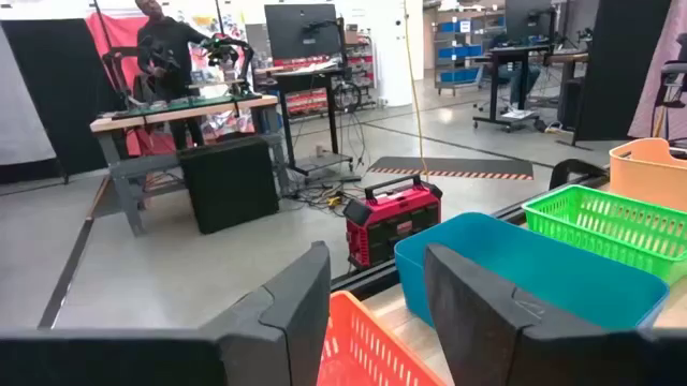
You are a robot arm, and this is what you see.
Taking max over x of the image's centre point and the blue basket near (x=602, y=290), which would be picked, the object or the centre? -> the object
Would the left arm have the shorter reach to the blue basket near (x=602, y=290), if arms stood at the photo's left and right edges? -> no
